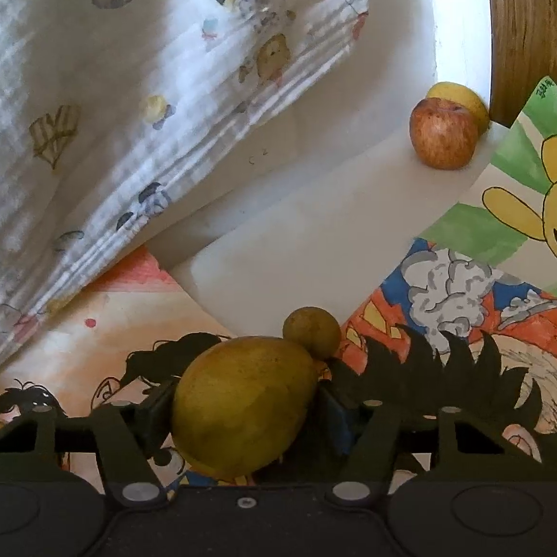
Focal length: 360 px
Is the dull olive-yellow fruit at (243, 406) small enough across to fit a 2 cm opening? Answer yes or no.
no
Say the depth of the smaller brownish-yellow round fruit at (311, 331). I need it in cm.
about 17.0 cm
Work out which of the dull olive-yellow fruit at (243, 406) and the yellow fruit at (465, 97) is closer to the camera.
the dull olive-yellow fruit
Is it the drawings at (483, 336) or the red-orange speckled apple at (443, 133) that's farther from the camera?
the red-orange speckled apple
